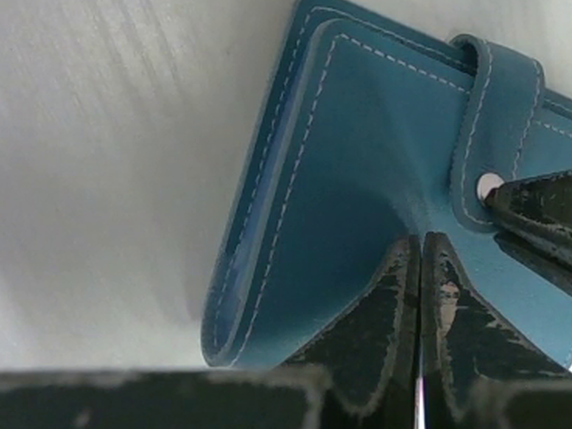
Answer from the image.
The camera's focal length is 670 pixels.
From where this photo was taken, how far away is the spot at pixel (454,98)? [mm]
It's roughly 147 mm from the lens.
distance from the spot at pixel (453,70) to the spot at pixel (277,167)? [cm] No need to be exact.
I get 5 cm.
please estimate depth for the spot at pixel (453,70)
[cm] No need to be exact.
About 15 cm from the camera.
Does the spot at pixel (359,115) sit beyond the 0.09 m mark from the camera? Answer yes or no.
Yes.
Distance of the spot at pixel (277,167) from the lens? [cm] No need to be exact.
Its depth is about 14 cm.
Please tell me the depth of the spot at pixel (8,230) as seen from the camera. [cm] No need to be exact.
13 cm from the camera.
